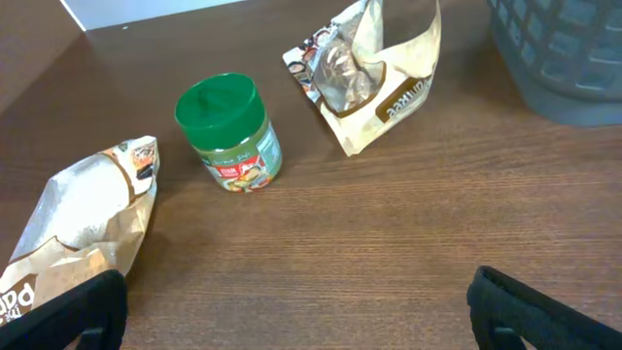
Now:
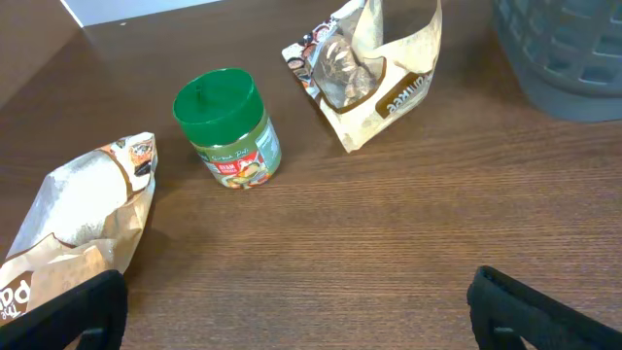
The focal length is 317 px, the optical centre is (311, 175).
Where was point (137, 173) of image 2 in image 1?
[139, 176]
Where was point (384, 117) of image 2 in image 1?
[384, 121]
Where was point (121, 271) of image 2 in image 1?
[123, 273]
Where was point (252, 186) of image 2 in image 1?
[253, 189]
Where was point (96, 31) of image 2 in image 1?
[99, 35]
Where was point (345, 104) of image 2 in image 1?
[345, 108]
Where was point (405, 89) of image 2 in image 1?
[405, 94]
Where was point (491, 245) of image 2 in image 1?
[490, 248]
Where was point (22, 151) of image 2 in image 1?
[25, 154]
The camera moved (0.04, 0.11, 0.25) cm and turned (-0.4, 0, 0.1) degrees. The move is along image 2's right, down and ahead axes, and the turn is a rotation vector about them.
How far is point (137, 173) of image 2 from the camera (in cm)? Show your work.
Match in image 1: (139, 176)
Lens distortion: small
Corrected for the turn = (139, 176) rotated by (0.4, 0, -0.1) degrees = (139, 174)
Shift in x = 139 - 137 = 2 px, too small to triangulate
Depth: about 28.3 cm
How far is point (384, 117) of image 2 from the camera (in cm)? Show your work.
Match in image 1: (384, 121)
Lens distortion: small
Corrected for the turn = (384, 121) rotated by (0.4, 0, -0.1) degrees = (384, 119)
Shift in y = 119 - 117 = 2 px, too small to triangulate
Depth: about 28.1 cm
